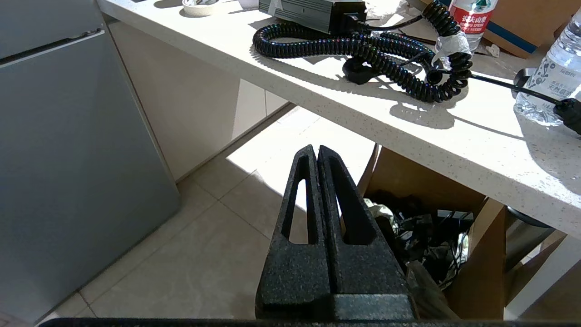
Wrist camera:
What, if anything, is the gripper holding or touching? Nothing is being held.
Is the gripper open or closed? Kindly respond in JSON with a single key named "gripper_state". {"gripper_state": "closed"}
Work out how far the counter at pixel (408, 122) is from the camera's viewpoint. Answer in cm. Leave out the unit. 38.6
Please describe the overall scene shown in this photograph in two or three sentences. The photograph shows a sunlit indoor space with a pale speckled countertop, on which there are a black coiled cable, a dark box-shaped device and clear plastic bottles. Beneath the countertop, an open cardboard box holding assorted items rests on a tiled floor, and a grey panelled surface stands at the left. A black two-fingered gripper extends into the view from the bottom.
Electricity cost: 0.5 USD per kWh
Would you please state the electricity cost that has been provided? The stated electricity cost is 0.5 USD per kWh.
